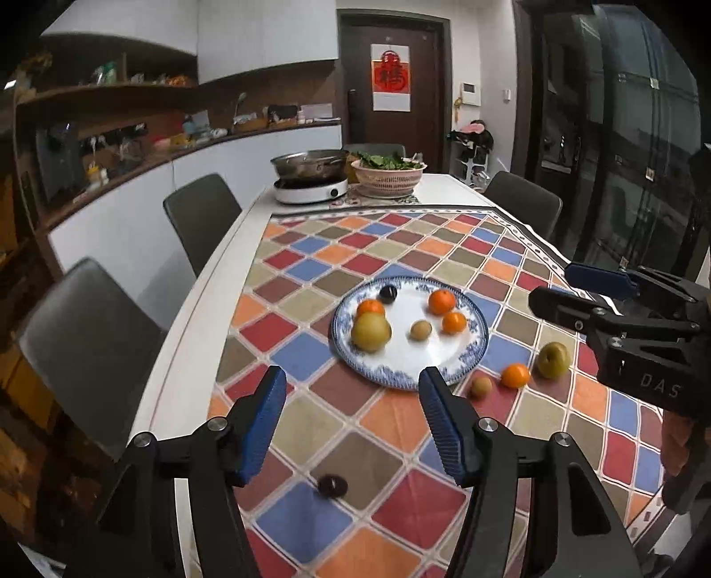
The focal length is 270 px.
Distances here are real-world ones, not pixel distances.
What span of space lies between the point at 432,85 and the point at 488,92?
0.52m

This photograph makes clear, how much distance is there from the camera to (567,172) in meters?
1.58

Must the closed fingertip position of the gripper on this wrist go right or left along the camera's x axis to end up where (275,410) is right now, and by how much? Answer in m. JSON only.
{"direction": "left", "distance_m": 0.031}

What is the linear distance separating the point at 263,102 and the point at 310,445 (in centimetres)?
231.8

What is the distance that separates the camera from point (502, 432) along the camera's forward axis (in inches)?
2.70

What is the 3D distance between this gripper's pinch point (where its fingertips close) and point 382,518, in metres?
0.17

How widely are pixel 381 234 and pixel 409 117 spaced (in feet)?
6.83

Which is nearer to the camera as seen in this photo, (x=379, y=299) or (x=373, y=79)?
(x=379, y=299)

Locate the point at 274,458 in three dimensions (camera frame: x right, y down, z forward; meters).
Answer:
(-0.081, 0.160, 0.241)

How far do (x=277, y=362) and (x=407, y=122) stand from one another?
246.4 cm

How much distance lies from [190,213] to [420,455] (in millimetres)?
891

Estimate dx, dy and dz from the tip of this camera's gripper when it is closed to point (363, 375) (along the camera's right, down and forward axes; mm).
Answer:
(13, 50, 180)

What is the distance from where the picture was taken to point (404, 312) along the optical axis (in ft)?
1.33

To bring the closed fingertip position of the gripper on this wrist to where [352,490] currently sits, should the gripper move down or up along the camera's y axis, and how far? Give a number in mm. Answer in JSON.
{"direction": "down", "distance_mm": 143}

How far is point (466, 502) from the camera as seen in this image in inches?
7.58

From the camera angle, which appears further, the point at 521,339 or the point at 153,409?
the point at 521,339

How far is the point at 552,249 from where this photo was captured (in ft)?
1.90

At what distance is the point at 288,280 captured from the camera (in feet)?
1.61

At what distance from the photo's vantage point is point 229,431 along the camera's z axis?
0.07m

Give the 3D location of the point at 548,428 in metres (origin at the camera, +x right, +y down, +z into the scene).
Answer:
(0.231, 0.149, 0.237)

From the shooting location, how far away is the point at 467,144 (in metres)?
1.78

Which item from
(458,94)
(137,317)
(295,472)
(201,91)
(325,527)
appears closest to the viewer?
(325,527)

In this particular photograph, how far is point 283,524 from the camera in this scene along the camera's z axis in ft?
0.60

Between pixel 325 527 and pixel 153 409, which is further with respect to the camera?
pixel 153 409

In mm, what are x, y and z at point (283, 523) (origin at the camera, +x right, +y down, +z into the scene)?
(-64, 204, 185)

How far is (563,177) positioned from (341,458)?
2536 millimetres

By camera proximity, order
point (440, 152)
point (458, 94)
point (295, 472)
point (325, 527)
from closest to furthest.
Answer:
point (325, 527) < point (295, 472) < point (458, 94) < point (440, 152)
